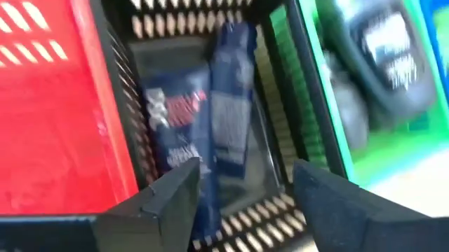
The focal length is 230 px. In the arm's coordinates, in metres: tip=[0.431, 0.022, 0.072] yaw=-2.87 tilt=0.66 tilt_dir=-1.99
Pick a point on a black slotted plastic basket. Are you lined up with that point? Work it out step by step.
Black slotted plastic basket: at (270, 150)
Going straight down, the gripper lands at: (213, 166)
Gap right in the picture ≈ 0.057 m
Gap up in the picture ≈ 0.011 m
Picture right, in the arm's axes = (cos(yaw), sin(yaw)) = (cos(-2.87), sin(-2.87)) = (-0.963, -0.268)
Picture up, in the arm's axes = (-sin(yaw), cos(yaw)) = (0.268, -0.963)
Move = gap right * picture right + gap up * picture up = 0.057 * (-0.963, -0.268) + 0.011 * (0.268, -0.963) = (-0.052, -0.026) m
Target = tip + move = (0.431, 0.022) + (-0.052, -0.026) = (0.379, -0.004) m
Distance to move = sqrt((-0.052)^2 + (-0.026)^2) = 0.058 m
Lined up (within 0.02 m)? 0.058 >= 0.02, so no
